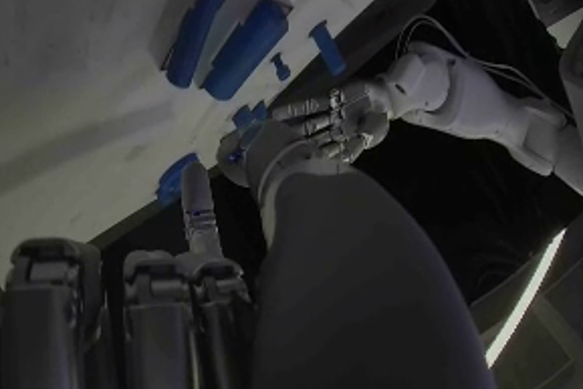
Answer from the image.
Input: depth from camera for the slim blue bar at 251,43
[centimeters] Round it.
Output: Roughly 14 centimeters
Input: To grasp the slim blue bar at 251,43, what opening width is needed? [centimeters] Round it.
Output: Roughly 2 centimeters
